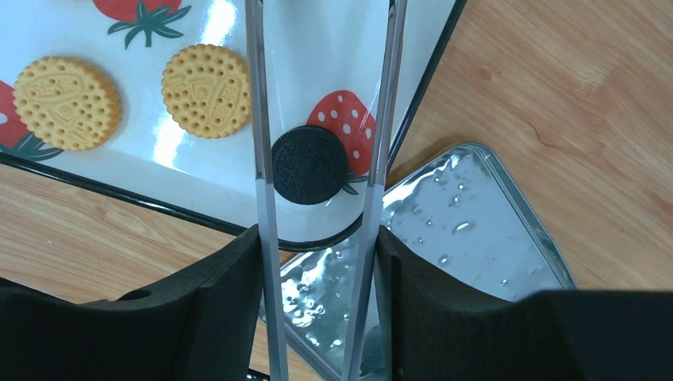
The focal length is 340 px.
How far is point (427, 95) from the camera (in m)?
0.201
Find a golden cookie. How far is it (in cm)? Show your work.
Location: (204, 82)
Edge pixels: (206, 44), (206, 137)
Span in the image = 137 - 44 = 93 px
True span ≈ 4.7 cm
Distance = focal length · true span / span in the image = 340 · 4.7 / 93 = 17.2 cm
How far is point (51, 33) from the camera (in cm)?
17.2
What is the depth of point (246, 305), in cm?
10.8
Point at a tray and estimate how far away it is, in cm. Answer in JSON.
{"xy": [176, 172], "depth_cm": 19.9}
